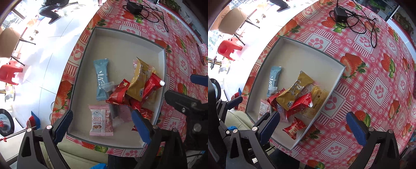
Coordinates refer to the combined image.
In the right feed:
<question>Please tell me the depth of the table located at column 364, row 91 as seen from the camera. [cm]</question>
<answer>It's roughly 20.3 cm from the lens.</answer>
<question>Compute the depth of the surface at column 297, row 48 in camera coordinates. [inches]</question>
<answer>I'd say 8.7 in.</answer>
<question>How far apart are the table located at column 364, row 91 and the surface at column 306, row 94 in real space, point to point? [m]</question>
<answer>Somewhere around 0.169 m.</answer>
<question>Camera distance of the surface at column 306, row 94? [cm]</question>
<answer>Its depth is about 19.2 cm.</answer>
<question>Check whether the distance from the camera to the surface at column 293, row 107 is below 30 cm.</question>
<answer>Yes.</answer>
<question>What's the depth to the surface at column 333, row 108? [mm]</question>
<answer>The depth is 212 mm.</answer>
